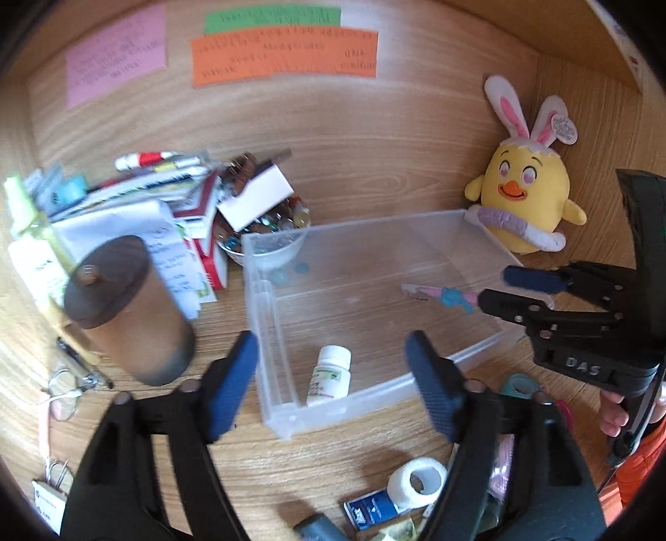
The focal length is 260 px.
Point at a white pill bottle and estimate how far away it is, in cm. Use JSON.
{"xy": [329, 384], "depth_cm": 17.0}
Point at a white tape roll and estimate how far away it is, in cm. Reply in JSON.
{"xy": [426, 470], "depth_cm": 12.7}
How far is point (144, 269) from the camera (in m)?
0.140
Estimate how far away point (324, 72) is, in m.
0.225
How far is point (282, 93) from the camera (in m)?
0.232
